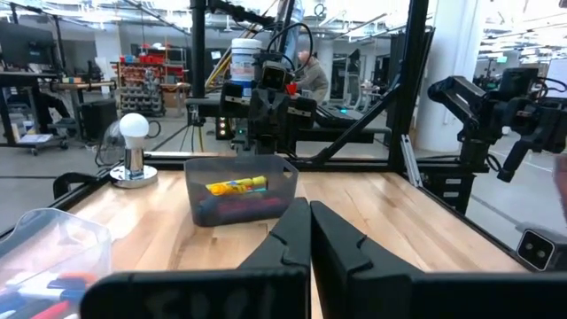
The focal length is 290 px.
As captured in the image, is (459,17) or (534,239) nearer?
(534,239)

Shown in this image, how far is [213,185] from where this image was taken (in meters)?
0.475

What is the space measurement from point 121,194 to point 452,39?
14.052 ft

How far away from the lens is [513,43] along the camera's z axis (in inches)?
159.81

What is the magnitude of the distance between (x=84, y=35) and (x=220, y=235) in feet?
16.605

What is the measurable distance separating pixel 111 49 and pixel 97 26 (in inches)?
13.24

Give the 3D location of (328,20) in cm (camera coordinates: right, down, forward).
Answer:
(65.3, -217.8, 439.8)

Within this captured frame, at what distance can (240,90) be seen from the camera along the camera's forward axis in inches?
21.21

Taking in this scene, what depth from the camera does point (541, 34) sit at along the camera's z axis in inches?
153.32

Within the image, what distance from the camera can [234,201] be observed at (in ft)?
1.605

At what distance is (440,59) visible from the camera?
3.783m

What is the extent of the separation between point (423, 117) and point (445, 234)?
11.577 feet

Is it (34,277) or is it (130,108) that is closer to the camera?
(34,277)

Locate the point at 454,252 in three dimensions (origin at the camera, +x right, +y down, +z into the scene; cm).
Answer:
(26.4, 14.3, 44.7)

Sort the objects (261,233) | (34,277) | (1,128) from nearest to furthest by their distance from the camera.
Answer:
(34,277) < (261,233) < (1,128)

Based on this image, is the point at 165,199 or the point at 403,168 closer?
the point at 165,199

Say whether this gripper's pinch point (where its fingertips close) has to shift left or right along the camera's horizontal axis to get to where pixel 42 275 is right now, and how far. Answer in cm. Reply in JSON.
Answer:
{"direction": "left", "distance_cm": 25.1}

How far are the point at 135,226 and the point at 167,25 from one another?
4463 millimetres

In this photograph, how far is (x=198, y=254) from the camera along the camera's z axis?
1.370 feet

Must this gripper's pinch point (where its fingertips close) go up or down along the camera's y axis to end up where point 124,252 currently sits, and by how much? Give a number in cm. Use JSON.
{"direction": "down", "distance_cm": 11.1}

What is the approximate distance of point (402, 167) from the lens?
772 millimetres

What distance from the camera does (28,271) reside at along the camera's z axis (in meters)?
0.288

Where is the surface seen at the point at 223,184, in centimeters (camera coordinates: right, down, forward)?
(-10.4, 3.8, 48.1)

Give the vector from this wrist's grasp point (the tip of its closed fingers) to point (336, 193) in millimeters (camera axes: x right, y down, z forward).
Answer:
(99, 49, 511)

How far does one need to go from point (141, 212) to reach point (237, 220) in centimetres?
17.7

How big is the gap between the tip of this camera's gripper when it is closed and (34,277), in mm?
323

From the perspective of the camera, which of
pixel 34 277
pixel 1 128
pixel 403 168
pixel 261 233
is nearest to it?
pixel 34 277
